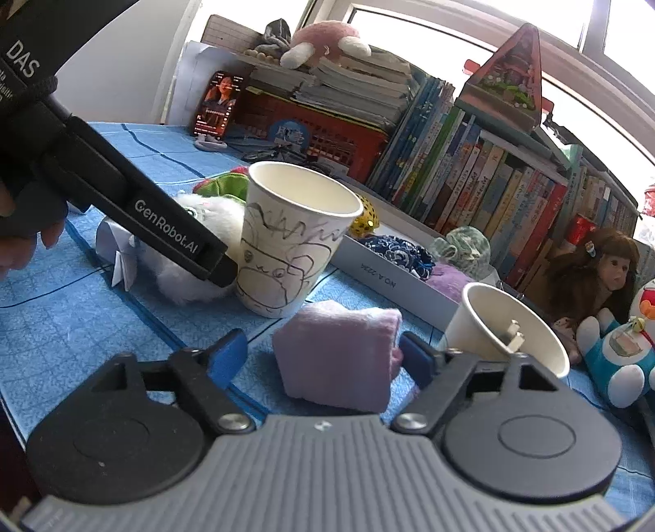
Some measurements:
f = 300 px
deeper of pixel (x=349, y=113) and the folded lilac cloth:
pixel (x=349, y=113)
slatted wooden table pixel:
no slatted wooden table visible
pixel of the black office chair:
not in the image
